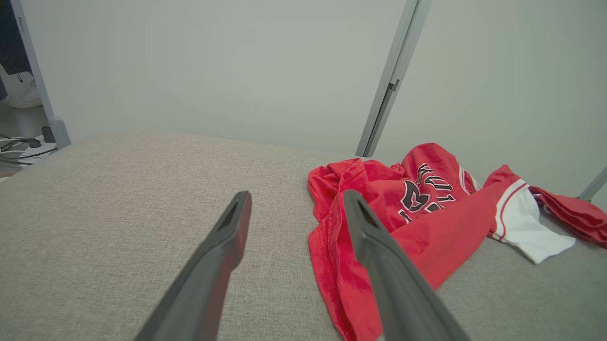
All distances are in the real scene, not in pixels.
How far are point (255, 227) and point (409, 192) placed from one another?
7.79 inches

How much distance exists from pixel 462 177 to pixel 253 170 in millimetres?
356

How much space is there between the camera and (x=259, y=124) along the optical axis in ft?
2.367

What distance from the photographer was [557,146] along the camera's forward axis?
0.836 metres

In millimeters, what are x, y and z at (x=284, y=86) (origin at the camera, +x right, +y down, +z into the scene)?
(-55, -273, 667)

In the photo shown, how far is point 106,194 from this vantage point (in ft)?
0.849

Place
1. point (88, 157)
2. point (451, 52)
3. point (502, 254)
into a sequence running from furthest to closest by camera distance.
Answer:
point (451, 52) → point (88, 157) → point (502, 254)

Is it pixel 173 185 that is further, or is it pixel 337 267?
pixel 173 185

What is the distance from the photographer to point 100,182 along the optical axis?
0.909 ft

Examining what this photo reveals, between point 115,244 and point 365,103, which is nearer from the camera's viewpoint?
point 115,244

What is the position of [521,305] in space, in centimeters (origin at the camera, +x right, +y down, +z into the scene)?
(22.1, 12.7, 22.4)

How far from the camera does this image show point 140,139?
40.3cm

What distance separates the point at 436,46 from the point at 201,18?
637mm

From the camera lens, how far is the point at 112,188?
0.881 feet

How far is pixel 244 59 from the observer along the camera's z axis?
626 millimetres

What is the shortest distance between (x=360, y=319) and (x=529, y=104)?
98.2cm

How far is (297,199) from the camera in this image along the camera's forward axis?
303mm

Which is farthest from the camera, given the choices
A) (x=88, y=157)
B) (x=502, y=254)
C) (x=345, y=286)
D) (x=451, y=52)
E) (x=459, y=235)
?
(x=451, y=52)

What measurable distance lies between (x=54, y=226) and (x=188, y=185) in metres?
0.130

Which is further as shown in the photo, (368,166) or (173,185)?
(368,166)

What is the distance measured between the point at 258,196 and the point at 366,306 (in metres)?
0.174

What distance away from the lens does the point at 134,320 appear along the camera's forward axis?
159mm

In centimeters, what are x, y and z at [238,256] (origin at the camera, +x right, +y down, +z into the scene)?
(-2.4, 2.7, 8.3)
